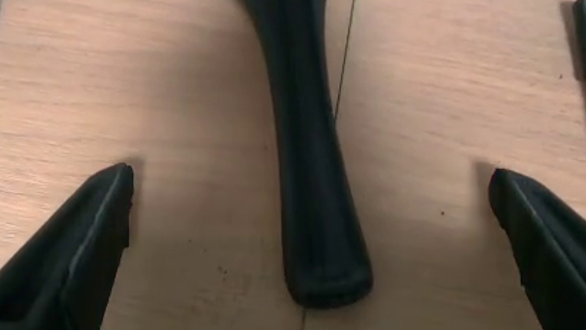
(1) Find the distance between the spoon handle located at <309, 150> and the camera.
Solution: 0.147m
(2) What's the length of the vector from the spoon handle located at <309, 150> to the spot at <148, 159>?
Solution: 0.052m
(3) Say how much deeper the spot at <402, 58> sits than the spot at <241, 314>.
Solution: 0.031m
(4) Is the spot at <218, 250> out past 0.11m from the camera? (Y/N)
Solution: Y
